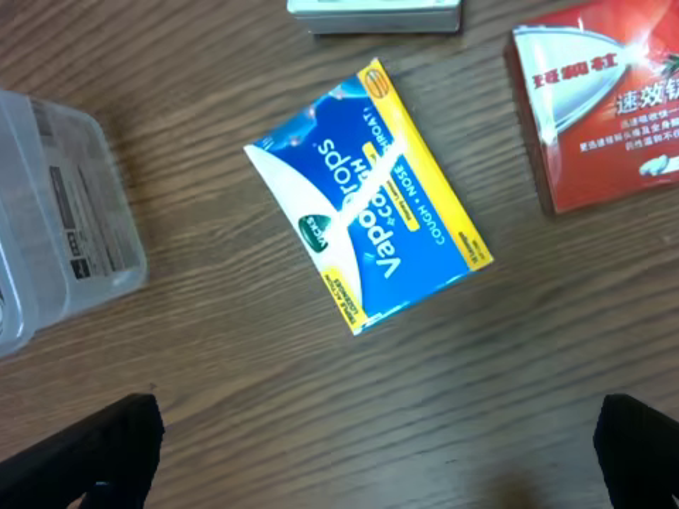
Let me know the depth of the spot at [559, 430].
Options: 121 millimetres | 247 millimetres

247 millimetres

The spot at [169, 386] vs the spot at [481, 467]: is the first one nearer the camera?
Options: Yes | No

No

From this vantage point, how far off is the spot at [200, 60]?
Options: 268 millimetres | 79 millimetres | 146 millimetres

268 millimetres

Where along the depth axis is the spot at [580, 352], counting from the camera?
Options: 164 millimetres | 239 millimetres | 349 millimetres

239 millimetres

